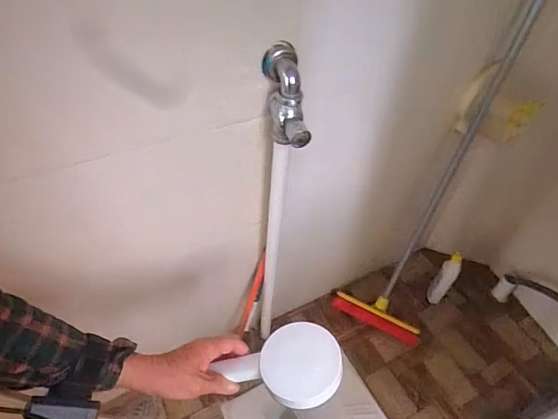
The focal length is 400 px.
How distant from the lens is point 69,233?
687 millimetres

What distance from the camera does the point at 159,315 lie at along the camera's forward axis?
99.3 cm

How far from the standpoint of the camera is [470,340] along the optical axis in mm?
1381

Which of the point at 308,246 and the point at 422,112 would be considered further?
the point at 308,246

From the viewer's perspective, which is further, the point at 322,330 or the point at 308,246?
the point at 308,246

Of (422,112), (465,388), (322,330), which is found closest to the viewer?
(322,330)

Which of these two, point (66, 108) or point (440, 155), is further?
point (440, 155)

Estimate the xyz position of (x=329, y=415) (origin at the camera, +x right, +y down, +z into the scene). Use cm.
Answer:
(15.0, 61.0, 119.7)

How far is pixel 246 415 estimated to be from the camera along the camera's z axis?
4.119ft

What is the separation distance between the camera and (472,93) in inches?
39.51

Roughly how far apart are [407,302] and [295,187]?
735mm

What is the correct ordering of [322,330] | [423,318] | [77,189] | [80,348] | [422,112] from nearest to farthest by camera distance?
[80,348], [322,330], [77,189], [422,112], [423,318]

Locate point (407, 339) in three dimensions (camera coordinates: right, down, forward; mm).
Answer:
(420, 423, 1316)

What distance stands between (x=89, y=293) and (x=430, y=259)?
117.9 cm

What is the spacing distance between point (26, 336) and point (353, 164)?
0.866 metres

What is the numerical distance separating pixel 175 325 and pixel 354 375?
0.581 metres

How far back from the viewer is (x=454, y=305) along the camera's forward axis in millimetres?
1478

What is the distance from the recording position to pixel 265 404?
1254 mm

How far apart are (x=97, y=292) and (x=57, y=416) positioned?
462 millimetres

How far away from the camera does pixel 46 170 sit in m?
0.588

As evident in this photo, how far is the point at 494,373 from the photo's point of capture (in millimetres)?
1292

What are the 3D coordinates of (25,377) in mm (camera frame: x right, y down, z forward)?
(-251, 166, 397)

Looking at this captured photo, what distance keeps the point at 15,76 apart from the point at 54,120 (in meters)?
0.069
